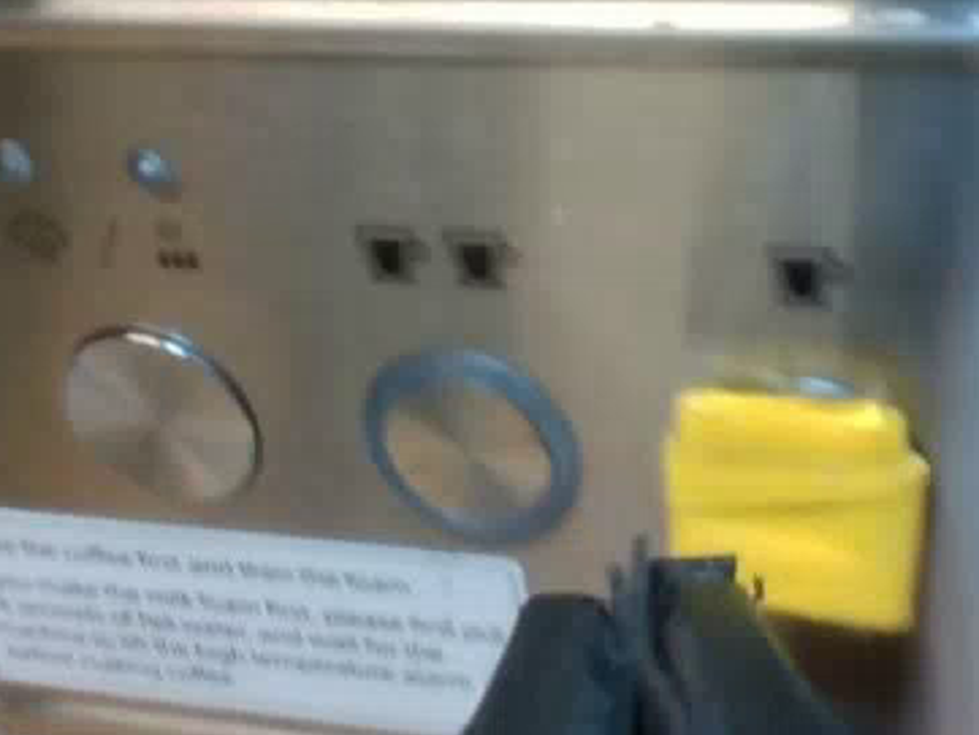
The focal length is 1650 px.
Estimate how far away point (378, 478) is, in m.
0.148
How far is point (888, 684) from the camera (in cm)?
14.6
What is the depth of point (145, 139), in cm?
13.6
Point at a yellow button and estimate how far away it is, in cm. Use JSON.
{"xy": [793, 497], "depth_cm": 13.4}
